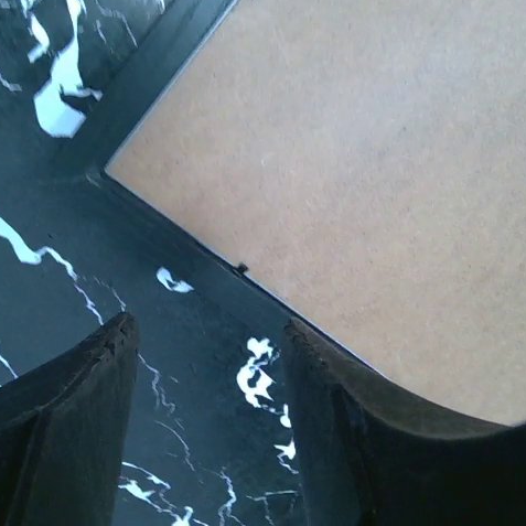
Compared with the jaws, the brown backing board located at column 420, row 151 is off to the right.
Counting only the direction the gripper points, the brown backing board located at column 420, row 151 is ahead of the jaw tips by 8 centimeters.
